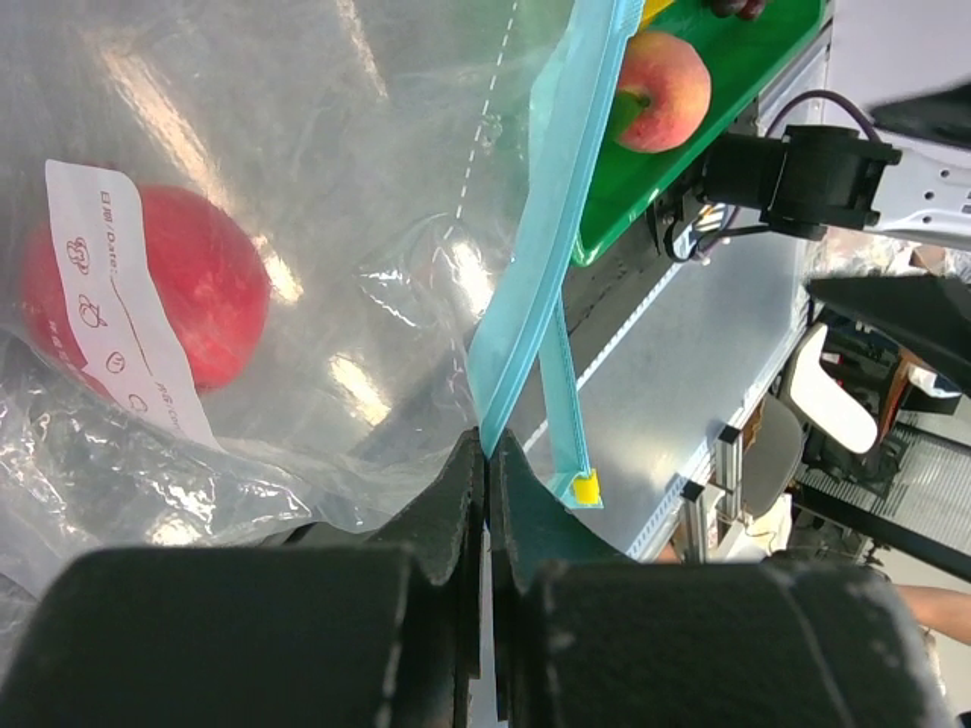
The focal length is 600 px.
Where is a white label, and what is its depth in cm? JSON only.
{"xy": [123, 332], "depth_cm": 19.5}
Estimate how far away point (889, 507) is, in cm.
358.1
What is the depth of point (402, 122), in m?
0.305
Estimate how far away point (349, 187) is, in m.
0.295
